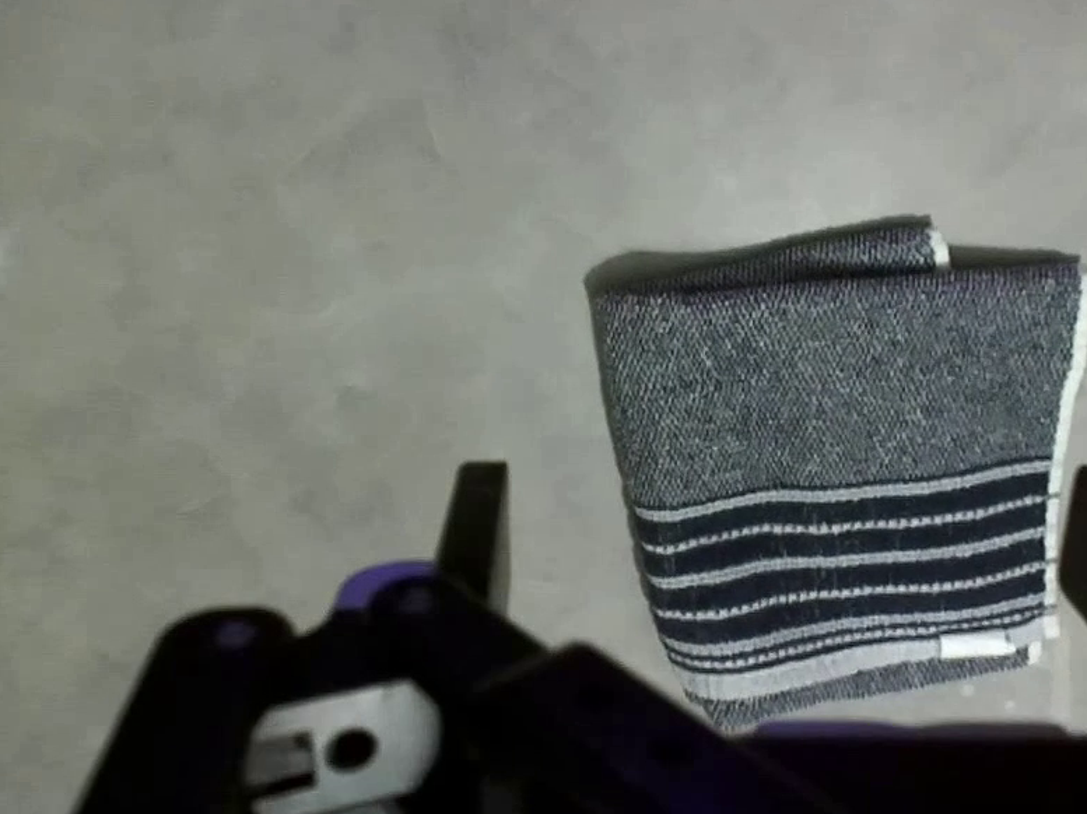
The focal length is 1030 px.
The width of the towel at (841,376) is 23.3 cm.
